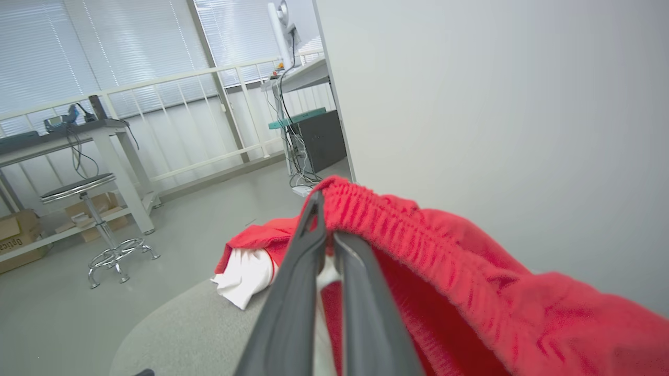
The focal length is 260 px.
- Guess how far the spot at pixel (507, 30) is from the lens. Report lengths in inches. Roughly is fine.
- 18in
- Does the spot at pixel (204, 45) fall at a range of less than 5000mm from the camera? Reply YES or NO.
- YES
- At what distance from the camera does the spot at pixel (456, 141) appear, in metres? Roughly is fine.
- 0.62m
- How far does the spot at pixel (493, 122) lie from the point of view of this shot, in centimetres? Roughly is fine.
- 53cm
